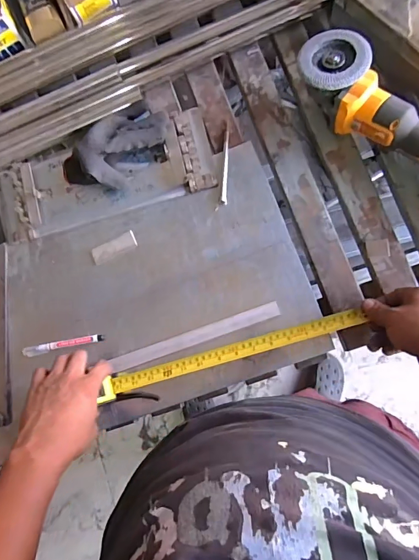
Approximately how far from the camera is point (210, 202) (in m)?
0.642

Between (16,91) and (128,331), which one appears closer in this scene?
(128,331)

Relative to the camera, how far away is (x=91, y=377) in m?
0.506

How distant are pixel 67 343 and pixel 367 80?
57.1 centimetres

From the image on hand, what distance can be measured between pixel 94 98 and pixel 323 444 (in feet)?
2.039

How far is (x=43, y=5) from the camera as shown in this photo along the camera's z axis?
667mm

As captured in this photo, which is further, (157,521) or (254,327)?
(254,327)

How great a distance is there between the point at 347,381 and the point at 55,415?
1.147 metres

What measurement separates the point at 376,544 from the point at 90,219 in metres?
0.563

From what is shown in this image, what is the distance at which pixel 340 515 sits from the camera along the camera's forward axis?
287 millimetres

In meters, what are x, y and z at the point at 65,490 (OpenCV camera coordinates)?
(-0.538, 0.783, 1.440)

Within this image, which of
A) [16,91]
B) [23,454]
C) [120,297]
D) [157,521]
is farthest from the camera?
[16,91]

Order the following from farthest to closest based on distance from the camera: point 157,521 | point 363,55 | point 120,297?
point 120,297, point 363,55, point 157,521

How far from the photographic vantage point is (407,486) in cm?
33.9

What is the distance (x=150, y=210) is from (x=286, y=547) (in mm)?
499

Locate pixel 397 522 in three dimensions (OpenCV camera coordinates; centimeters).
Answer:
(13.5, 17.6, 29.2)

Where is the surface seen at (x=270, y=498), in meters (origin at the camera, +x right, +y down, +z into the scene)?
(0.045, 0.165, 0.300)

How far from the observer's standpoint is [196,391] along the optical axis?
0.603 metres

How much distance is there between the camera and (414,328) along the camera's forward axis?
18.65 inches

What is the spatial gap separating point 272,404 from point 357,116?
0.410 metres

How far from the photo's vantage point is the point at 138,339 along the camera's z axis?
2.088ft

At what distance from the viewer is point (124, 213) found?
0.649 meters
